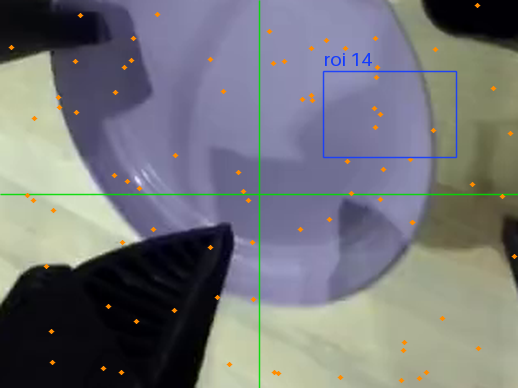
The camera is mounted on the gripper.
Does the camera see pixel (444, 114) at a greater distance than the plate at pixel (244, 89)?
yes
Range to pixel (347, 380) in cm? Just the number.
43.9
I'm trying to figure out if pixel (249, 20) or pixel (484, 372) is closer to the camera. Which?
pixel (249, 20)
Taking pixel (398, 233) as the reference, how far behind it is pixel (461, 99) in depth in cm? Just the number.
14.7
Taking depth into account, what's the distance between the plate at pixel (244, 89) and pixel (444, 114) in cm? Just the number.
17.3
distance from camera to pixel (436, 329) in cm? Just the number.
39.0
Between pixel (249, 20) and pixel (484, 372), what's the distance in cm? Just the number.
26.9
